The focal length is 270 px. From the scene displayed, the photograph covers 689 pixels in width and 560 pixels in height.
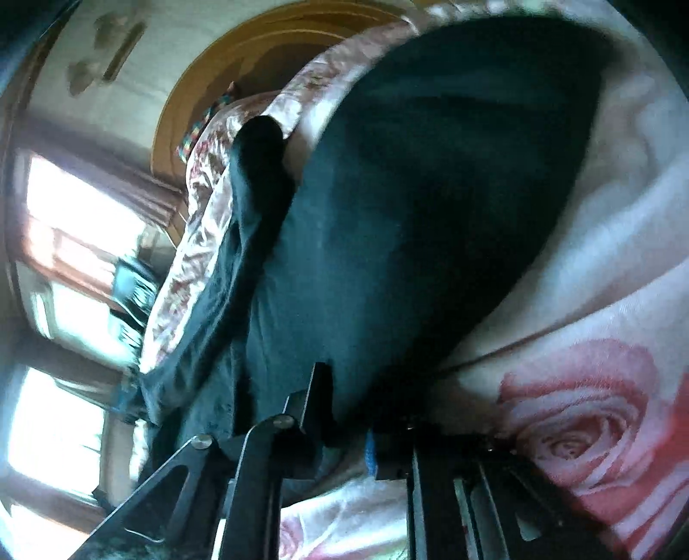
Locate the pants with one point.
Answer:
(422, 207)

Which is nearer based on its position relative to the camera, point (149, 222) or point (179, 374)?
point (179, 374)

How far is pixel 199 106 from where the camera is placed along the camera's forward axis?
106.6cm

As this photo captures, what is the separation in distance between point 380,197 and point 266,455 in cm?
9.8

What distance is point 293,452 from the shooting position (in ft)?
0.236

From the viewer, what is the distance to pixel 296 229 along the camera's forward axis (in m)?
0.168

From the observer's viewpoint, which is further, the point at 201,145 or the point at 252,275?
the point at 201,145

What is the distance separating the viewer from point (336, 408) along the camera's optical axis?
0.105 m

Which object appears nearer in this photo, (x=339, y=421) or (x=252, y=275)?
(x=339, y=421)

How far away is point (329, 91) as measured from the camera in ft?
0.646

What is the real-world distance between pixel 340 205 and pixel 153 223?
1.898m

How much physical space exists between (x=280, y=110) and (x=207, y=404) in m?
0.483

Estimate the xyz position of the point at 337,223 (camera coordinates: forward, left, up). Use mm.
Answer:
(119, 2, 36)

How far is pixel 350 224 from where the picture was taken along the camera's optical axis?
0.366 ft

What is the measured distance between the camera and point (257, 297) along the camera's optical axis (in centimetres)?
20.7

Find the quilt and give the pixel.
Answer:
(603, 328)

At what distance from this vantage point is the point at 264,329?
180 mm

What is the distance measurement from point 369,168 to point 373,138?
0.017m

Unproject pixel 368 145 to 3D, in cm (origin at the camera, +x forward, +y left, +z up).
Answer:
(10.7, -1.2, 7.1)
